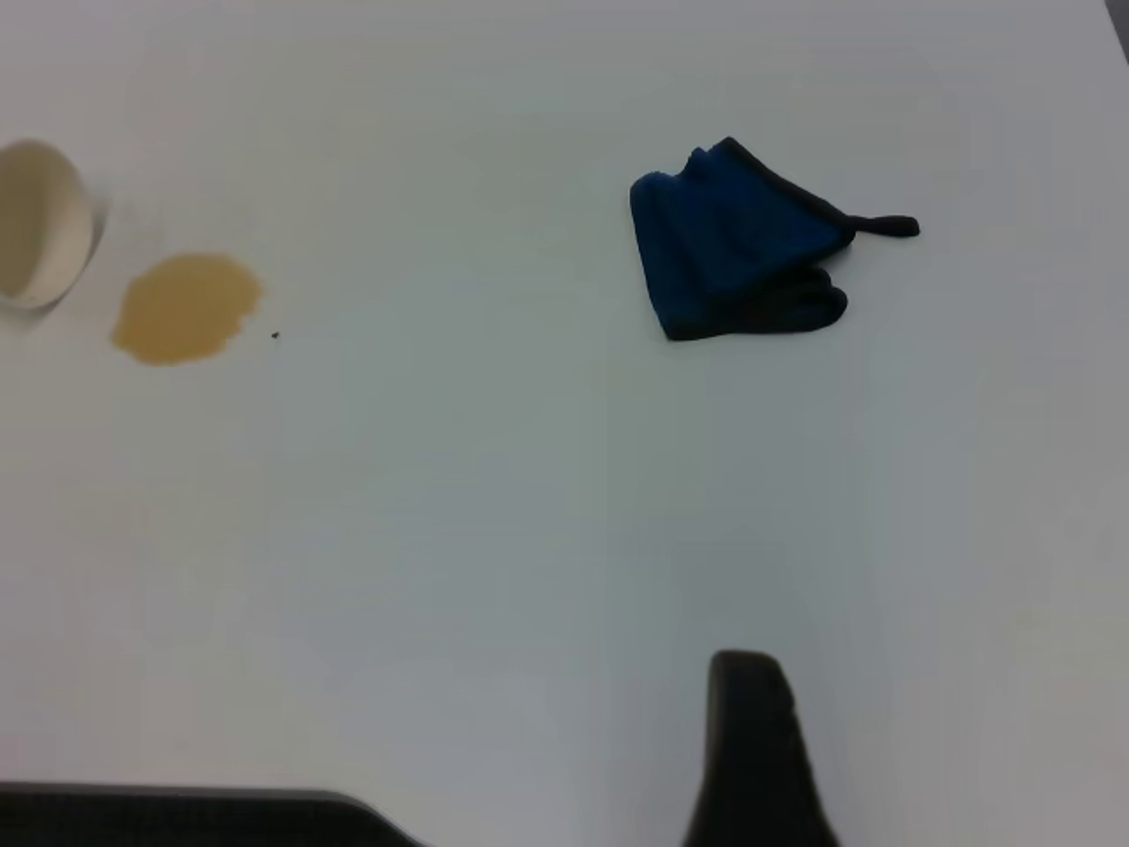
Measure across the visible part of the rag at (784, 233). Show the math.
Actual size ≈ 16.1 cm
Edges: (638, 243), (918, 225)
Size in pixels = √((918 − 638)² + (243 − 225)²) = 281 px
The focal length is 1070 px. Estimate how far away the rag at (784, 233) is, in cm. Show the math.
Depth = focal length × actual size ÷ size in pixels = 1070 × 16.1 ÷ 281 = 61.3 cm
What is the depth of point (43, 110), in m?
0.707
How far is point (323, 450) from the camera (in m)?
0.556
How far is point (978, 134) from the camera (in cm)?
66.1
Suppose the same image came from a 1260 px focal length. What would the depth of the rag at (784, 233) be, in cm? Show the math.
Depth = focal length × actual size ÷ size in pixels = 1260 × 16.1 ÷ 281 = 72.2 cm
